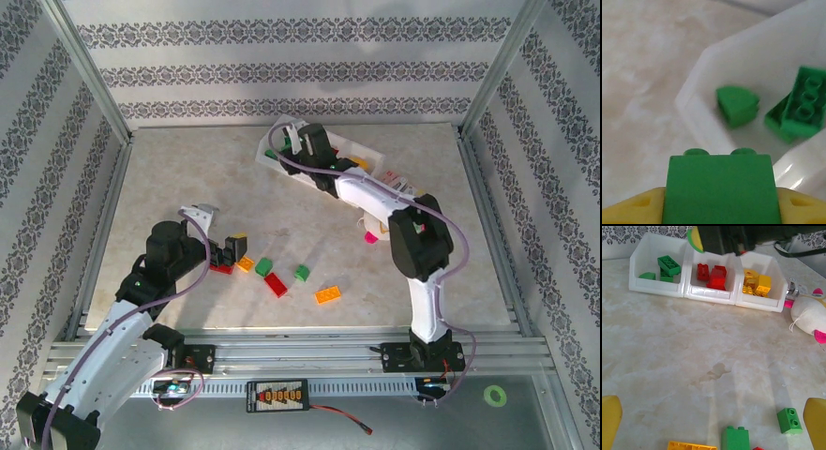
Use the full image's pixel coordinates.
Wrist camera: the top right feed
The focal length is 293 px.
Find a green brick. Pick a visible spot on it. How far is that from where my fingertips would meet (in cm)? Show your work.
Where the fingertips would meet: pixel (714, 205), depth ≈ 9.3 cm
Green brick: pixel (721, 207), depth ≈ 7.7 cm
Forward = object depth - fingertip depth = 7.7 - 9.3 = -1.6 cm
Right of the fingertips ≈ 0.2 cm
Down from the fingertips ≈ -0.6 cm
Distance = √(forward² + right² + down²) = √((-1.6)² + 0.2² + (-0.6)²) = 1.7 cm
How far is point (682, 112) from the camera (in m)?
0.273
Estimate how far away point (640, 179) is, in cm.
27.2
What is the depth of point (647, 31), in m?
0.380
